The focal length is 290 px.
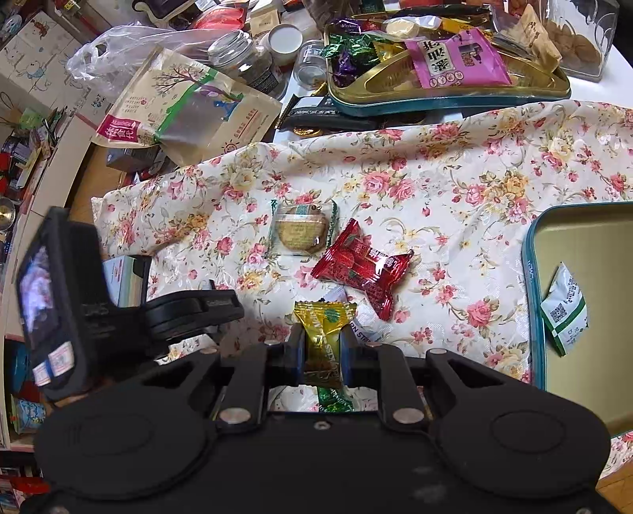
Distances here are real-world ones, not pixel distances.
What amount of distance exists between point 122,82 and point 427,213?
44.9 cm

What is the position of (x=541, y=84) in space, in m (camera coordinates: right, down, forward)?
(0.249, -0.201, 0.224)

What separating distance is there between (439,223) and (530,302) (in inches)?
4.40

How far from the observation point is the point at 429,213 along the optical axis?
0.27m

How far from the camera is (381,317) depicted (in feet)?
0.79

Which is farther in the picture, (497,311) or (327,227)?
(327,227)

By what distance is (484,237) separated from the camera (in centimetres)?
24.3

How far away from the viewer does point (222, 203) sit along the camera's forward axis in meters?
0.35

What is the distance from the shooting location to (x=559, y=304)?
169 millimetres

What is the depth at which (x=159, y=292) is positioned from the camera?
362 mm

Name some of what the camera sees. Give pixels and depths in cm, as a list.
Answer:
- red packet (362, 267): 24.2 cm
- flowered cloth (454, 189): 26.6 cm
- open teal-rimmed tin (531, 276): 19.6 cm
- gold-wrapped sweet (325, 336): 13.3 cm

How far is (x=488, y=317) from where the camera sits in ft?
0.72

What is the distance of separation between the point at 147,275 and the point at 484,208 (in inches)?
17.29

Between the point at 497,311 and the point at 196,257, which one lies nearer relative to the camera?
the point at 497,311

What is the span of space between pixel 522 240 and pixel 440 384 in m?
0.22

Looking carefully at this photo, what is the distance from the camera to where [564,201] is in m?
0.22

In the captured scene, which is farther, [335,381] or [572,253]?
[572,253]

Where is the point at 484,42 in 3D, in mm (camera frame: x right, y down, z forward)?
(178, -241, 223)
